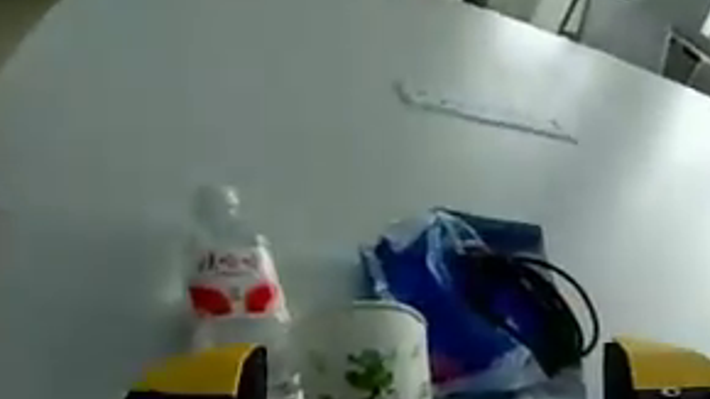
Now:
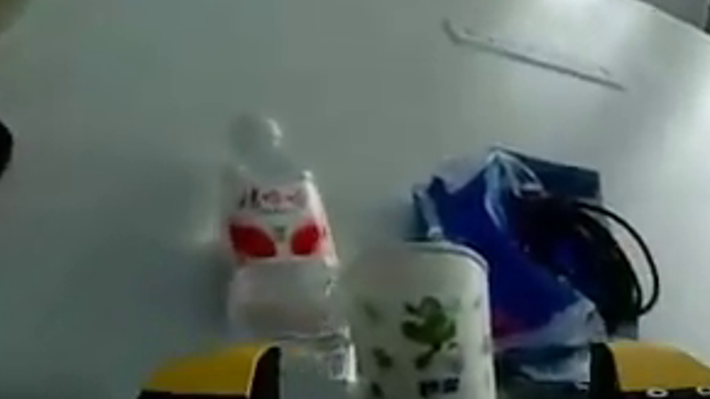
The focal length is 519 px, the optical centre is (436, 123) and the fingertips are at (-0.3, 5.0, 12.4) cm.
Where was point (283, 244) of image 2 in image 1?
[239, 302]
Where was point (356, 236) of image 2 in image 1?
[306, 293]
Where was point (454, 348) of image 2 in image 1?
[391, 394]
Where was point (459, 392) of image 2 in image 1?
out of view
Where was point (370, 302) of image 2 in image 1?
[318, 354]
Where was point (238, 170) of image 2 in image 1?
[198, 236]
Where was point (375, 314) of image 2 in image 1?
[322, 364]
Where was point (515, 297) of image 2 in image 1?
[455, 346]
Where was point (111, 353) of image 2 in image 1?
[84, 398]
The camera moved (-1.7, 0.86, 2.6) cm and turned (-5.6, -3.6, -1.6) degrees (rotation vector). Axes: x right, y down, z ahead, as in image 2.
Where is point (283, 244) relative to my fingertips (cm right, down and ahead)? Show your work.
Match in image 1: (239, 302)
Lens distortion: too large to triangulate
Estimated depth ≈ 21.4 cm
Right of the camera ≈ -6.6 cm
Down from the camera ≈ 5.2 cm
From the fingertips = (right, down, depth) - fingertips = (-6.6, 5.2, 21.4) - (-0.3, 5.0, 12.4) = (-6.3, 0.2, 9.0) cm
Would closing now pinch that exact spot? no
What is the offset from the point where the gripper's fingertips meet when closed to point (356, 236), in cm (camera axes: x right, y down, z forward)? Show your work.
Match in image 1: (306, 293)
Lens distortion: too large to triangulate
Estimated depth ≈ 31.0 cm
Right of the camera ≈ -4.9 cm
Down from the camera ≈ 6.9 cm
From the fingertips = (right, down, depth) - fingertips = (-4.9, 6.9, 31.0) - (-0.3, 5.0, 12.4) = (-4.6, 1.9, 18.6) cm
Would closing now pinch that exact spot? no
